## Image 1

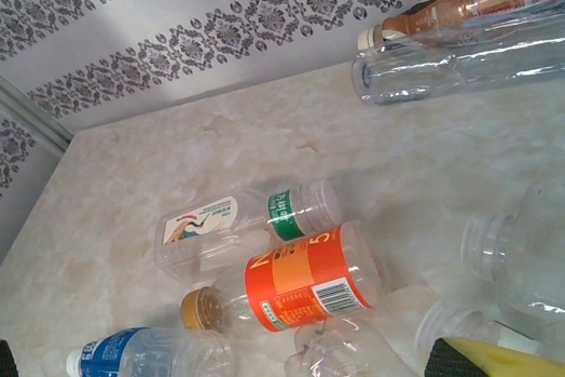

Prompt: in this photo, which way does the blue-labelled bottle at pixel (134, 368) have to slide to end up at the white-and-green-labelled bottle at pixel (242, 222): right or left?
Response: Right

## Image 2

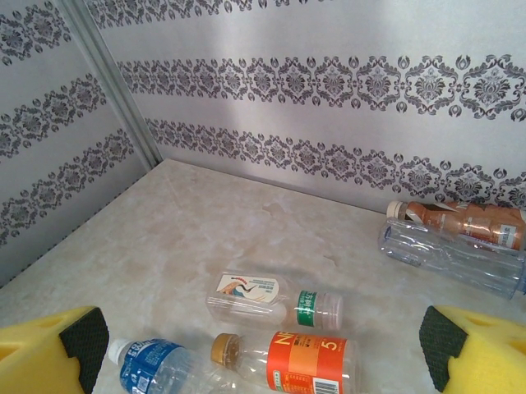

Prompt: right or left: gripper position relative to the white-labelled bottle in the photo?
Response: Right

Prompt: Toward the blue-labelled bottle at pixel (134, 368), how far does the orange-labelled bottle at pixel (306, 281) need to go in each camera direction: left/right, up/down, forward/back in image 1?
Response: Left 4.8 in, down 3.1 in, forward 2.1 in

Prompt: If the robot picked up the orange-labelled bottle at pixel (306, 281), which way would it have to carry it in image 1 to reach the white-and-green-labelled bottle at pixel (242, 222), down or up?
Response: Up

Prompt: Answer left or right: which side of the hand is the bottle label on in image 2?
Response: Right

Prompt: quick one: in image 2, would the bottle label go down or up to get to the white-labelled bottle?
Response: Up

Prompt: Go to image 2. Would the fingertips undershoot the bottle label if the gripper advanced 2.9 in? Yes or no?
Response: Yes

